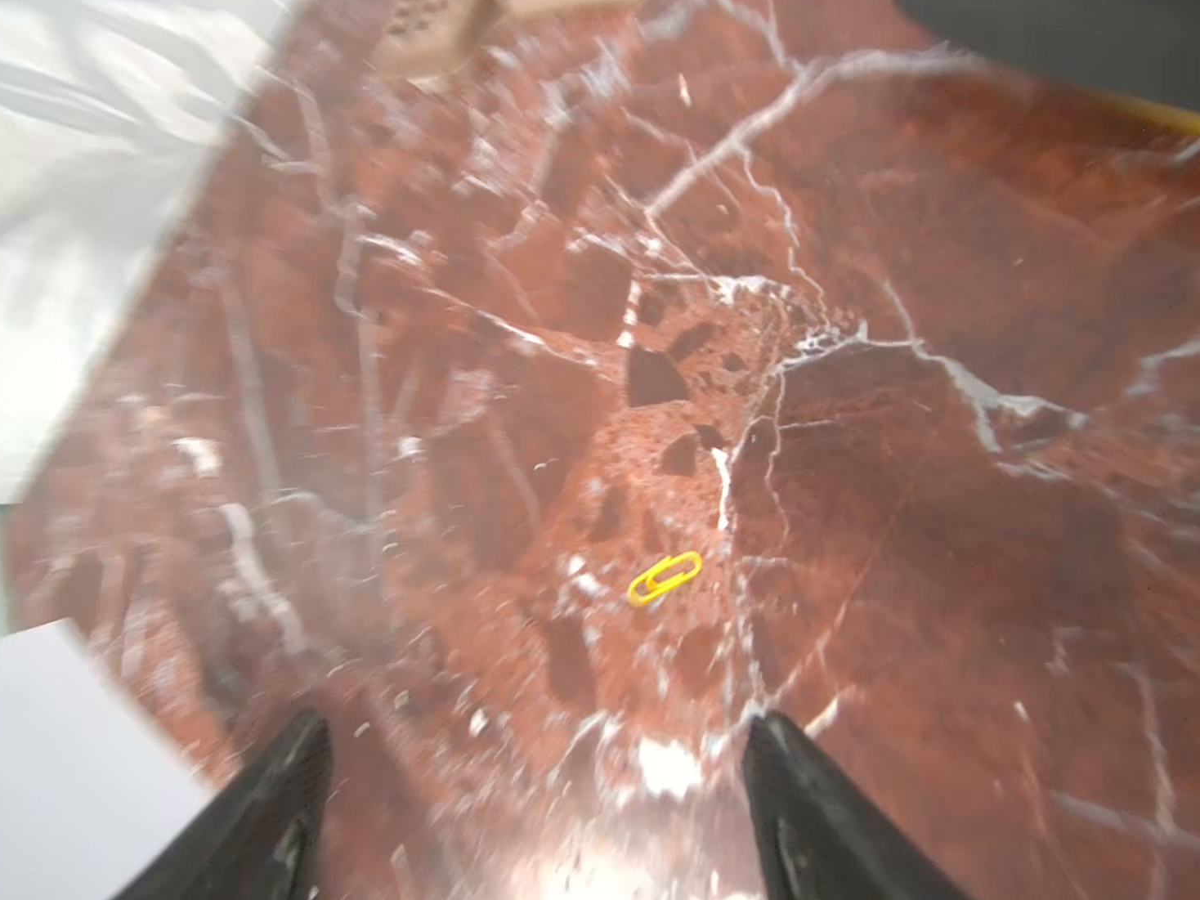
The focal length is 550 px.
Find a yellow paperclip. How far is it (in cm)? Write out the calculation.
Location: (647, 582)
Opposite edges: (627, 595), (701, 557)
Apparent span = sqrt((701 - 627)^2 + (595 - 557)^2) = 83 px
Real span ≈ 3.0 cm
Distance = focal length * real span / apparent span = 550 * 3.0 / 83 = 19.9 cm
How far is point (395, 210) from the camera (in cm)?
33.4
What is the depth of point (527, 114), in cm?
29.6
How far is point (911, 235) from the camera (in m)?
0.19
